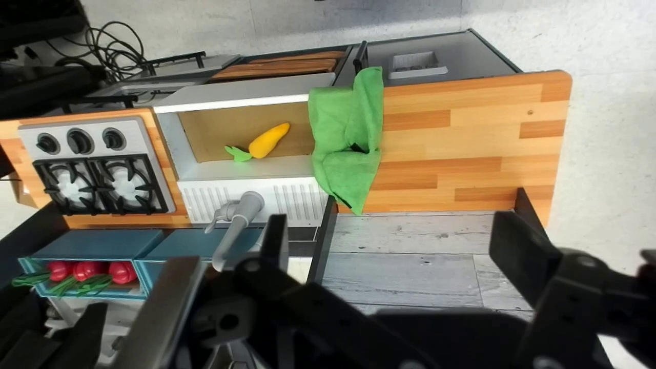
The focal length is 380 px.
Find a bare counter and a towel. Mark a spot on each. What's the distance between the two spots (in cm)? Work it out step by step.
Bare counter: at (476, 113), depth ≈ 60.6 cm
Towel: at (349, 133), depth ≈ 63.3 cm
Difference in the image plane ≈ 20.6 cm
Depth difference = 63.3 - 60.6 = 2.7 cm
Total distance = √(difference in the image plane² + depth difference²) = √(20.6² + 2.7²) = 20.8 cm
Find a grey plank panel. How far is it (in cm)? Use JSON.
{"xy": [405, 272], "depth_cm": 58.4}
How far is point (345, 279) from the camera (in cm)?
59.0
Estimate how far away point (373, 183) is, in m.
0.70
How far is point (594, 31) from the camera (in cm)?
100.8
